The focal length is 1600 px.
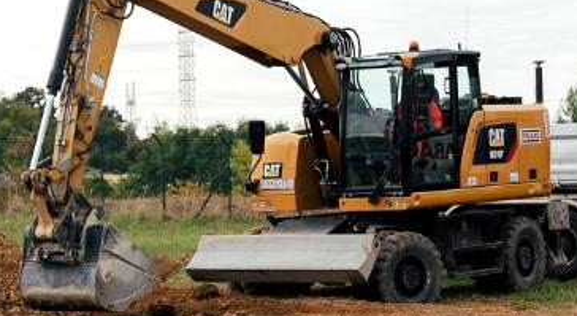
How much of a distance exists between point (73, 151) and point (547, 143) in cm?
674

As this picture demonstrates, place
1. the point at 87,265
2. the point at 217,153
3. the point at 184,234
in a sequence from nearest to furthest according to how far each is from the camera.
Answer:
the point at 87,265, the point at 184,234, the point at 217,153

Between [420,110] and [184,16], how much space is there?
294cm

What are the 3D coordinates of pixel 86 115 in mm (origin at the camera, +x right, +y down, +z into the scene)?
(-2090, -442, 16527)

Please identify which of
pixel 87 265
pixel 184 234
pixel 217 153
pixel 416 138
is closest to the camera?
pixel 87 265

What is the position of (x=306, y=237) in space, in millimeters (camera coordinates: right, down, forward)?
(203, 883, 17899)

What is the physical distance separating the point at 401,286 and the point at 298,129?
269 cm

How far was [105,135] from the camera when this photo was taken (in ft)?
178

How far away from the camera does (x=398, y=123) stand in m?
18.4

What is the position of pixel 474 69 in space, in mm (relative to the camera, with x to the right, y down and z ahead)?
(2204, -1051, 18966)

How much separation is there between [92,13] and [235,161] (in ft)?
87.3

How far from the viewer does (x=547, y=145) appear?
20197mm

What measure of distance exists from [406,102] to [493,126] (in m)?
1.48

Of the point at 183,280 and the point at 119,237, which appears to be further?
the point at 183,280

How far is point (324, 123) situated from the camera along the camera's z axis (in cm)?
1941

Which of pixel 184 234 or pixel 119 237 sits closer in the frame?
pixel 119 237

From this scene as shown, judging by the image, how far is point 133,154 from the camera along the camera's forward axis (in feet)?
158

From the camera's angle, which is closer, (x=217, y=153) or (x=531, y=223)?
(x=531, y=223)

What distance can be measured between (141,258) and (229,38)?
3.46 m

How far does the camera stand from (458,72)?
61.4 feet

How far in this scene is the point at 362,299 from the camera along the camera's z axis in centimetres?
1817

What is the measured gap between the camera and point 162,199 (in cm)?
4135

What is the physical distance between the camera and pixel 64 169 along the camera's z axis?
15900 millimetres
